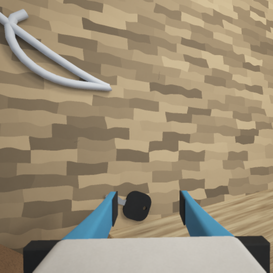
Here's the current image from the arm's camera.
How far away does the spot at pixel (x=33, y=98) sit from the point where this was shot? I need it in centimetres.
roughly 17.4 cm
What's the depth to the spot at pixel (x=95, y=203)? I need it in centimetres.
roughly 18.0 cm
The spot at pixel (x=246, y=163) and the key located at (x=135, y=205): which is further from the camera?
the spot at pixel (x=246, y=163)
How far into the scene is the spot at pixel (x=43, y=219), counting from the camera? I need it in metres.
roughly 0.166 m
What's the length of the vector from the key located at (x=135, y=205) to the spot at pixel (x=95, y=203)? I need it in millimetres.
roughly 38 mm
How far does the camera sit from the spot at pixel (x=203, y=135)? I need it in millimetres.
roughly 228 mm
